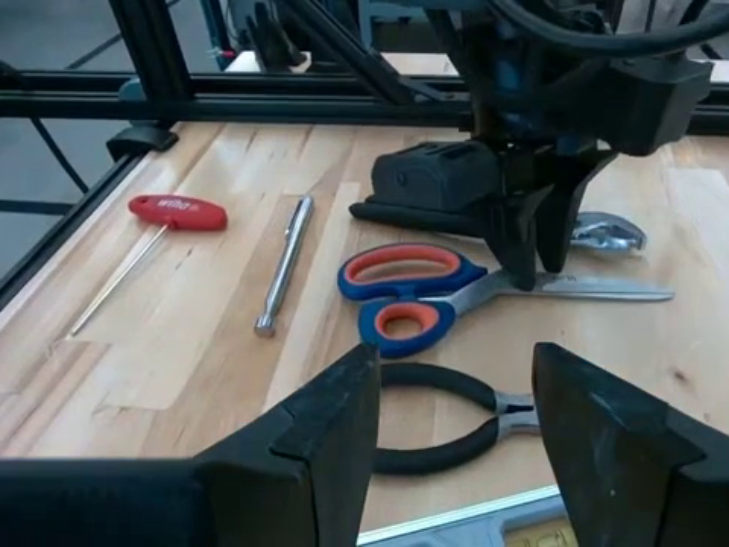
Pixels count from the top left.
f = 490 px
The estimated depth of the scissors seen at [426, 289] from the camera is 292 millimetres.
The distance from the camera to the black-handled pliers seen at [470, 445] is 220 millimetres.
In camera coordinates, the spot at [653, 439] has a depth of 60 millimetres.
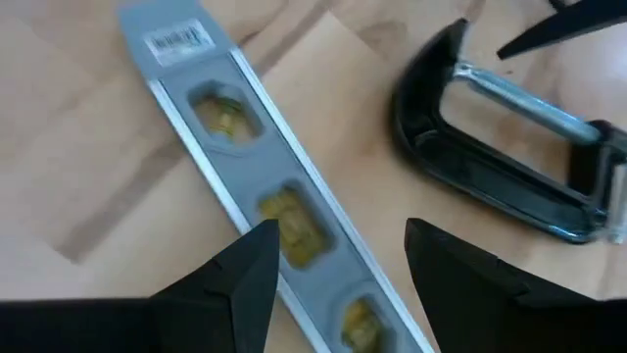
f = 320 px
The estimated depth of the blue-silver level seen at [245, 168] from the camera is 127 millimetres.
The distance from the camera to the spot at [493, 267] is 72 millimetres.
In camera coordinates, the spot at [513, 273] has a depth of 70 millimetres.
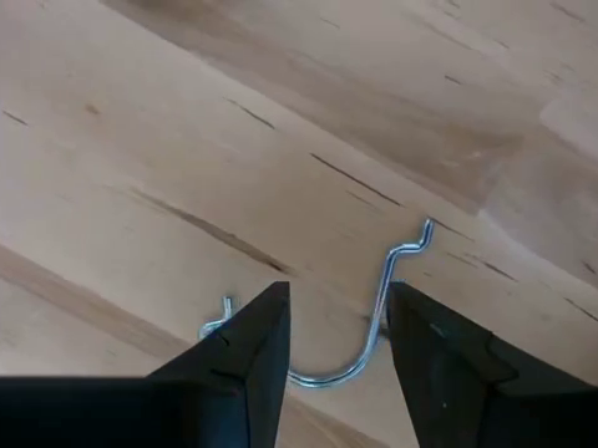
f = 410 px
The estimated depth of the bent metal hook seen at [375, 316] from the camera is 141 millimetres.
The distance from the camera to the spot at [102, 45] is 127 millimetres.
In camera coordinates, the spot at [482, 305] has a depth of 139 millimetres.
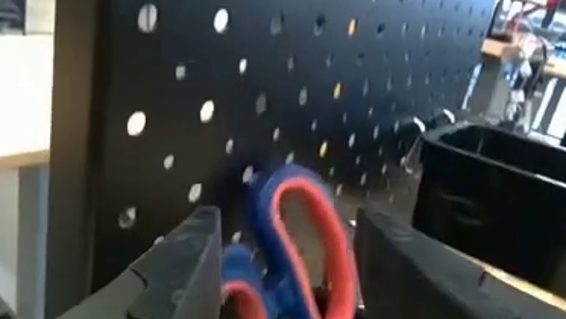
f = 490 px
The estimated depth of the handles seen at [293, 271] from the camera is 167 millimetres.
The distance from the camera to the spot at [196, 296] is 72 millimetres.
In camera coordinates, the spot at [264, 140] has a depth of 166 millimetres.
